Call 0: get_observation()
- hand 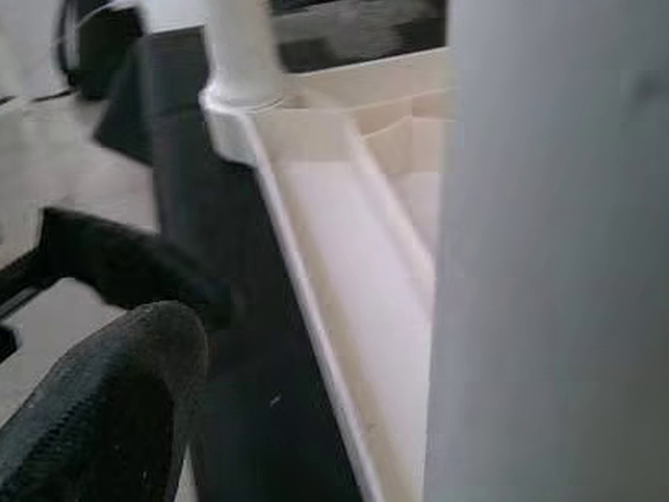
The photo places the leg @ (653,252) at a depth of 6.3 cm.
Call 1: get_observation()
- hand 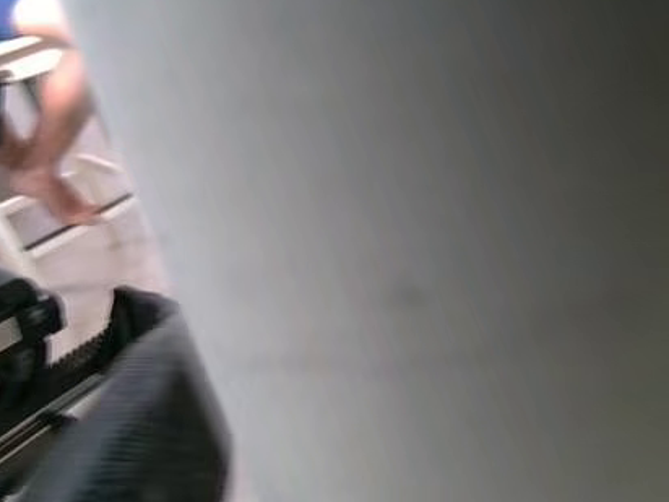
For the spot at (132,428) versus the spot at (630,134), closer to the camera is the spot at (630,134).
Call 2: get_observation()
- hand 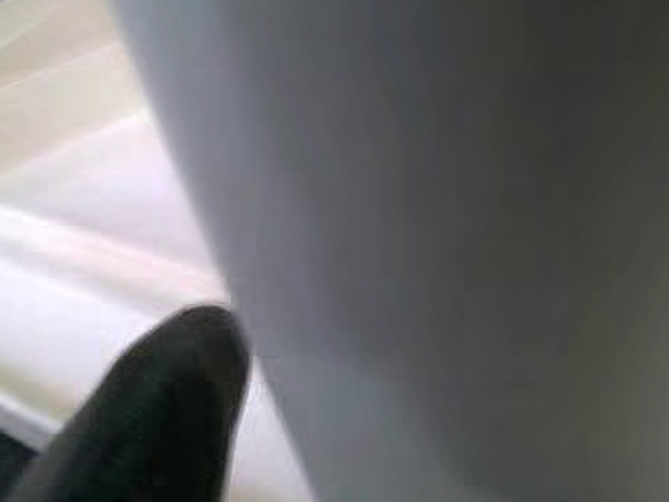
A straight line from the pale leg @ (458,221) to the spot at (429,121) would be 1.0 cm long.
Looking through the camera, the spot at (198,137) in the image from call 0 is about 41.9 cm away.
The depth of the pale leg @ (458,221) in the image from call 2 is 6.2 cm.
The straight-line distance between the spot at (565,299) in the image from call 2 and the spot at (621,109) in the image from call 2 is 1.8 cm.
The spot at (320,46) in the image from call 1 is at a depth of 5.0 cm.
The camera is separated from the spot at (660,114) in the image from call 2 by 5.8 cm.
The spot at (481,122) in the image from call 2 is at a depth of 6.0 cm.
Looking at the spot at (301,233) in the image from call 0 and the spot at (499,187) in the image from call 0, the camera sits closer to the spot at (499,187) in the image from call 0.
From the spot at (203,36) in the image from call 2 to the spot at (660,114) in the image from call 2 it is 4.4 cm.
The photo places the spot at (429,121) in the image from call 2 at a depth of 6.1 cm.
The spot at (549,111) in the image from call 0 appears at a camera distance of 6.4 cm.
